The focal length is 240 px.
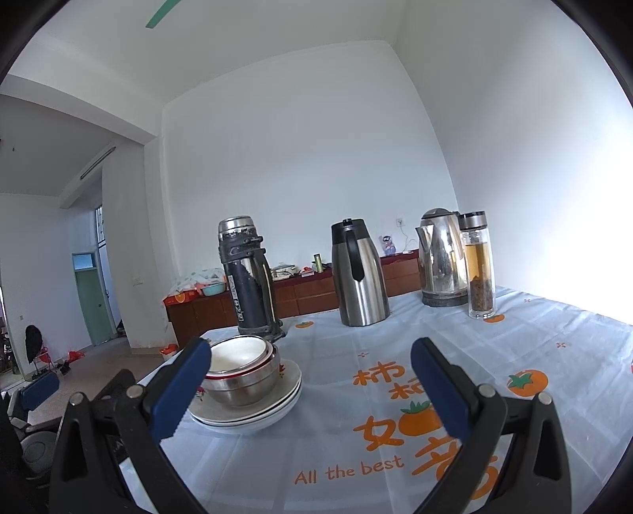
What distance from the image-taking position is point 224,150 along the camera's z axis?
2659 millimetres

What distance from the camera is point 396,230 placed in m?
2.502

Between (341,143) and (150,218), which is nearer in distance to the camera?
(341,143)

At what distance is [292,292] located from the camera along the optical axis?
231.5 cm

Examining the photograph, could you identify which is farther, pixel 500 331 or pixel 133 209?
pixel 133 209

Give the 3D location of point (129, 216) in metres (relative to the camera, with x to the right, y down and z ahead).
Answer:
(-2.737, -0.819, 2.887)

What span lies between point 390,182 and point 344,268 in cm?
229.0

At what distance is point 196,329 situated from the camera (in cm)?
248.0

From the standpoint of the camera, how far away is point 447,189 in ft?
7.868

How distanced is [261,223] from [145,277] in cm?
195.9

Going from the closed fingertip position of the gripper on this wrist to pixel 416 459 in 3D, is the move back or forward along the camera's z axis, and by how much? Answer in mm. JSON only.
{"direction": "forward", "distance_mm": 27}

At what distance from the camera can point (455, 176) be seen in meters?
2.252

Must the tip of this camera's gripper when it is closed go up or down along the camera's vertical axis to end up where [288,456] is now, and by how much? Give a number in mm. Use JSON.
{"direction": "down", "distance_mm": 162}

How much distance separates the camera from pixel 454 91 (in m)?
1.579

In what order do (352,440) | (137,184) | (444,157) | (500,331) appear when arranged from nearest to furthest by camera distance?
(352,440) → (500,331) → (444,157) → (137,184)

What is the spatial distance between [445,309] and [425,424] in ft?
1.274

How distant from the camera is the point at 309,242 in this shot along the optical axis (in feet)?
8.704

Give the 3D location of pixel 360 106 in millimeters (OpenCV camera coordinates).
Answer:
(615, -1993, 2410)

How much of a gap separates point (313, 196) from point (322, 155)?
0.503m

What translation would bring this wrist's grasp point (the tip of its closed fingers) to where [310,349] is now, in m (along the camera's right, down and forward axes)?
(0.001, 0.131, 0.368)

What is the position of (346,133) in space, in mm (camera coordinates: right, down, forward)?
(432, -1588, 2474)

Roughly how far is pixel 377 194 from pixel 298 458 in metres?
2.647

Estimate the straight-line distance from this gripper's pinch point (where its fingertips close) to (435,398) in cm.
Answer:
7.3

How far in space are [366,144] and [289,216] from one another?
123.3 cm

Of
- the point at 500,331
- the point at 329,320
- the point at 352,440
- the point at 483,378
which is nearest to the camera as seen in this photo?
the point at 352,440

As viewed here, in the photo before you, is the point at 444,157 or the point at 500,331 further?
the point at 444,157

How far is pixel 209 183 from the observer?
2.726 meters
